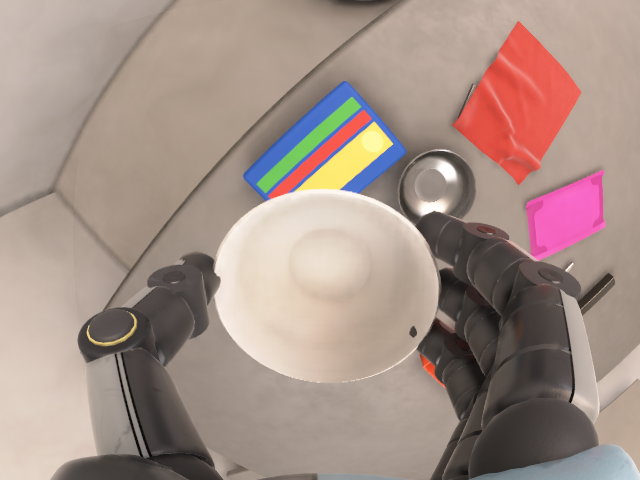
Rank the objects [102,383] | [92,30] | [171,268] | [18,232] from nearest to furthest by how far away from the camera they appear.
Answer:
1. [102,383]
2. [171,268]
3. [92,30]
4. [18,232]

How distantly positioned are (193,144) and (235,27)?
590 millimetres

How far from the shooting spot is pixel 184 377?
805 mm

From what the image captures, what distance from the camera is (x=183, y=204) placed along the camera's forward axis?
0.633m

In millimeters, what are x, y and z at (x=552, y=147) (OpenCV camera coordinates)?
(499, -199, 525)

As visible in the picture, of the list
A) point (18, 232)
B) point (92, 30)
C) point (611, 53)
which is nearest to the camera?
point (611, 53)

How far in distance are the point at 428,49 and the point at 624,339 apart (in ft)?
4.034

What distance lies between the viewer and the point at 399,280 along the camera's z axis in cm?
17.9

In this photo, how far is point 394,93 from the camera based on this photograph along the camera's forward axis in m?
0.510

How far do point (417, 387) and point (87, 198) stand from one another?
190.2 centimetres

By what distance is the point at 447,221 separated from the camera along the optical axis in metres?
0.131

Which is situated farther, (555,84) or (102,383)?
(555,84)

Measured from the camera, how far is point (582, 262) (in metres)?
0.627

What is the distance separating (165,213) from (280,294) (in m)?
1.545

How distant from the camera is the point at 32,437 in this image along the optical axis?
0.652m

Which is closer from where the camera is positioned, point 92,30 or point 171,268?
point 171,268

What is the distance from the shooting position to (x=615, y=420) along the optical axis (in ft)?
2.229

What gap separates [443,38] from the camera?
462 mm

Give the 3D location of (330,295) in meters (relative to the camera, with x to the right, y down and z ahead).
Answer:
(0.007, 0.035, 0.198)

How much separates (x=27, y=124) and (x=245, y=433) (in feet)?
5.100

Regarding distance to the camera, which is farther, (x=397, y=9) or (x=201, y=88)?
(x=201, y=88)

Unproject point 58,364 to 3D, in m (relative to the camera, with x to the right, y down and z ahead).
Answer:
(-1.138, 0.542, 0.955)

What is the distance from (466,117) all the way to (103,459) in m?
0.626
